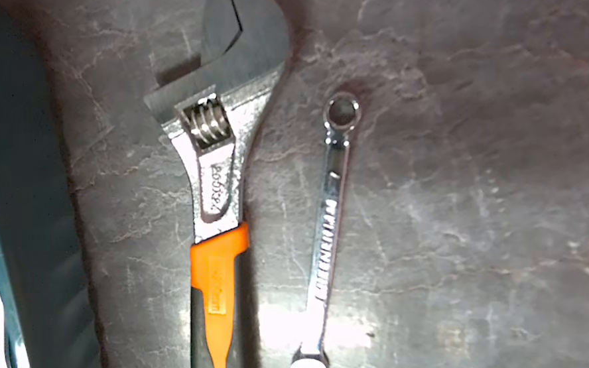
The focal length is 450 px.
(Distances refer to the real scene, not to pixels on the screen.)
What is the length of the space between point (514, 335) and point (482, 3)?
10.7 centimetres

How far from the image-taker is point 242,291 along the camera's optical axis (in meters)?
0.173

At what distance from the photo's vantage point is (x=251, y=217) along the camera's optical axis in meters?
0.180

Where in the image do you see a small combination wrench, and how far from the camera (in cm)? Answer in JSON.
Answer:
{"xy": [327, 241], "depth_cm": 17.7}

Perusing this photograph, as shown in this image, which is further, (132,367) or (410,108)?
(132,367)

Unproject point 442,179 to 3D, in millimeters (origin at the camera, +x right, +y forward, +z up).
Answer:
(49, 173, 0)

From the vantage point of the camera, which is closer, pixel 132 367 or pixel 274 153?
pixel 274 153

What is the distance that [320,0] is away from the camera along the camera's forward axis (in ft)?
0.547

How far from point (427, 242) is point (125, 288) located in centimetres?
12.6

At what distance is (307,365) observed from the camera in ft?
0.611

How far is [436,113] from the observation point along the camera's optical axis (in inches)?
6.69

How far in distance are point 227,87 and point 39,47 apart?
0.086 m

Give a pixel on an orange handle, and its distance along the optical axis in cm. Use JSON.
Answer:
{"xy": [221, 289], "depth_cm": 17.1}

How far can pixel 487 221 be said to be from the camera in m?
0.175

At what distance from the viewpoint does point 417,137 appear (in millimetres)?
172

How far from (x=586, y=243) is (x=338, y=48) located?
0.103 metres

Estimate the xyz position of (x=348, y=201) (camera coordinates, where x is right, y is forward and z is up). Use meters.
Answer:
(0.018, 0.177, -0.007)

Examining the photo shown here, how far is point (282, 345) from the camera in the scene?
7.39 inches
